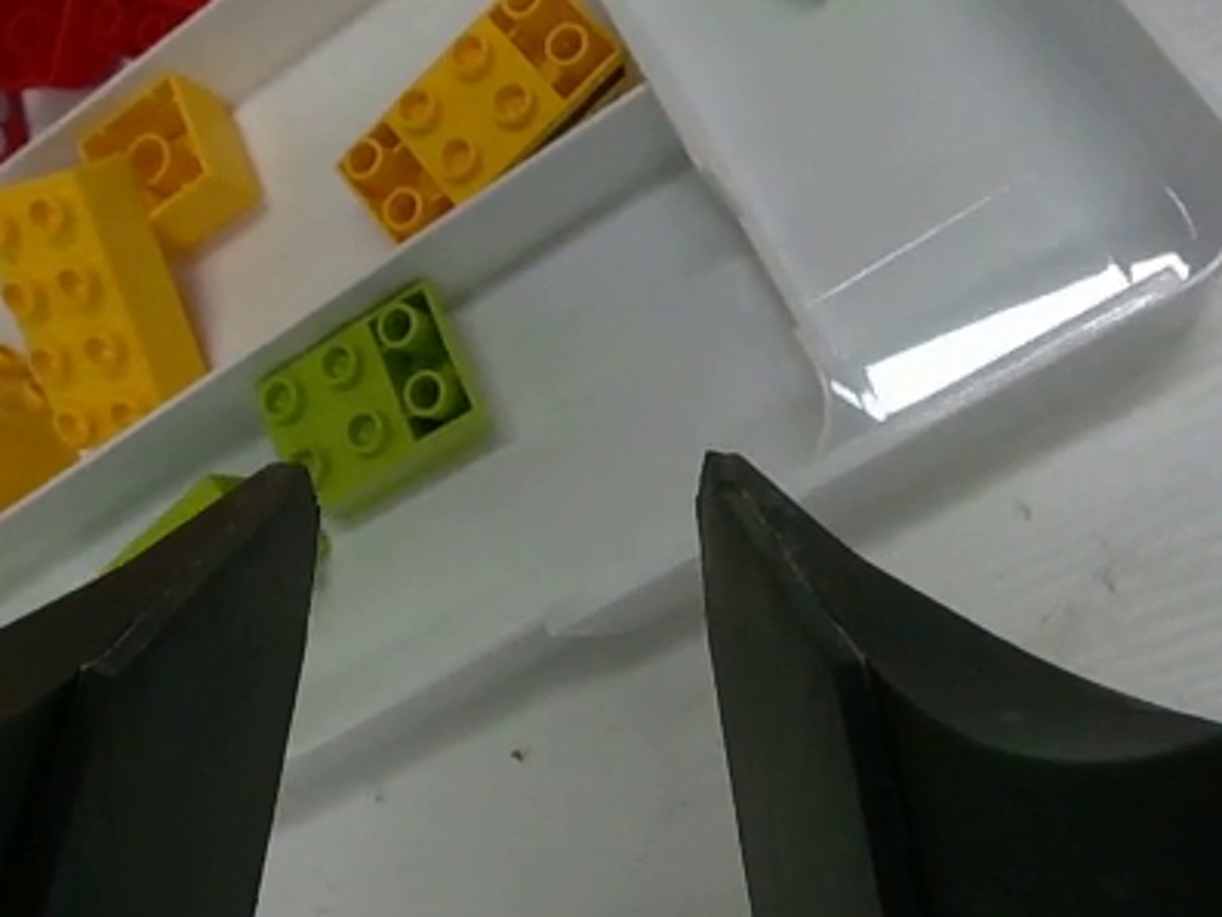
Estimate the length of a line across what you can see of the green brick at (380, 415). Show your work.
Actual size ≈ 3.5 cm
Opposite edges: (334, 335), (417, 479)
Size in the image = √((417 - 334)² + (479 - 335)²) = 166 px
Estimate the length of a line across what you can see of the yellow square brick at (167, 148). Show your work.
Actual size ≈ 3.7 cm
Opposite edges: (133, 101), (223, 226)
Size in the image = √((223 - 133)² + (226 - 101)²) = 154 px
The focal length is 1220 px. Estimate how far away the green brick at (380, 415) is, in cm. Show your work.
Distance from the camera = focal length · actual size / size in the image = 1220 · 3.5 / 166 = 25.7 cm
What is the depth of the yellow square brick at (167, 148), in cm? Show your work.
Distance from the camera = focal length · actual size / size in the image = 1220 · 3.7 / 154 = 29.3 cm
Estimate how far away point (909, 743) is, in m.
0.065
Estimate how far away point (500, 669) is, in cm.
25.3
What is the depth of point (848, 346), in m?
0.239
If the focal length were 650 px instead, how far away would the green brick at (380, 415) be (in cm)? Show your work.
Distance from the camera = focal length · actual size / size in the image = 650 · 3.5 / 166 = 13.7 cm
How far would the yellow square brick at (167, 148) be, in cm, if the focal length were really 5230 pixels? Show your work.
Distance from the camera = focal length · actual size / size in the image = 5230 · 3.7 / 154 = 125.7 cm
